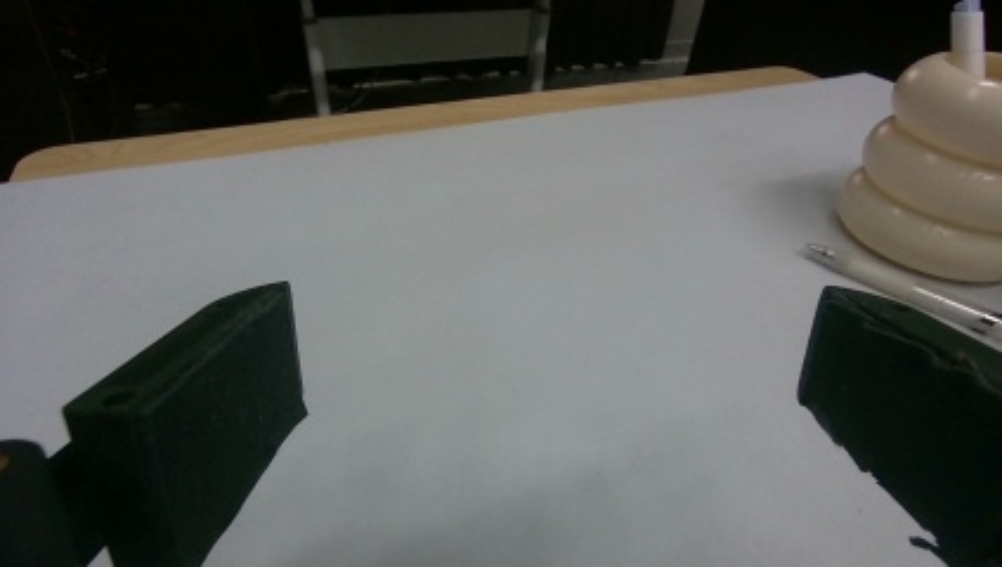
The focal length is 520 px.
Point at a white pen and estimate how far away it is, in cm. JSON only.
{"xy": [965, 313], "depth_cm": 25.6}
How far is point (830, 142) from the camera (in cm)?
42.3
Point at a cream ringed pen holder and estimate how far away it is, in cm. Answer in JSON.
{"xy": [920, 199], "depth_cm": 26.5}
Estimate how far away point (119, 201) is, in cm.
29.1
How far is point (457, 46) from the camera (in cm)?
171.8
